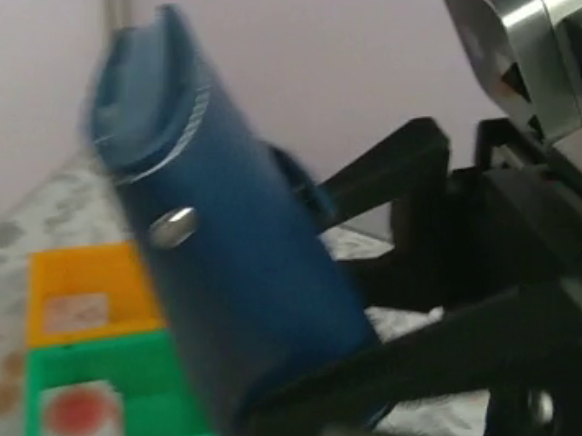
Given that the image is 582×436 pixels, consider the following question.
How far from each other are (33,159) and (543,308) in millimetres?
797

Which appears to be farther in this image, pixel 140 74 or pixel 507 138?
pixel 507 138

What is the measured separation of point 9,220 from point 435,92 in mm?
521

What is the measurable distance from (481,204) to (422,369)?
0.232 feet

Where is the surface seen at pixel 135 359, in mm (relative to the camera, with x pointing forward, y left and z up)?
(636, 138, -124)

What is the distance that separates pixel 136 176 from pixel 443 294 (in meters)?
0.140

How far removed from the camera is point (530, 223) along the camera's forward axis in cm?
17.8

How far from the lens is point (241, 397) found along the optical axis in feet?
0.552

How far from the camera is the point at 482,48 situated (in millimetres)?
172

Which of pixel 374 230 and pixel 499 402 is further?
pixel 374 230

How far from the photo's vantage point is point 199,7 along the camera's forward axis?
0.850 metres

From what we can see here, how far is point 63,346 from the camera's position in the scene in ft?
1.999

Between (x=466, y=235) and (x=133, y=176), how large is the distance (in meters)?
0.129

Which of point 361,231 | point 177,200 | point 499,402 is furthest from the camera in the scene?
point 361,231

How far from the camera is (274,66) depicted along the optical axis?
0.859m

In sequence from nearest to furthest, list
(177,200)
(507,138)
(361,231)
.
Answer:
(177,200) → (507,138) → (361,231)

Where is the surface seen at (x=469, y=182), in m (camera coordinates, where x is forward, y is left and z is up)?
(0.228, -0.057, 0.012)

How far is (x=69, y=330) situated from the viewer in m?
0.686

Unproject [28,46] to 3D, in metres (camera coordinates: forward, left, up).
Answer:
(0.772, 0.294, 0.192)

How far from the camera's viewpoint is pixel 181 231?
14.4 cm

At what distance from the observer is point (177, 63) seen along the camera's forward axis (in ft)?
0.487

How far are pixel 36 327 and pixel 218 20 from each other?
428 mm
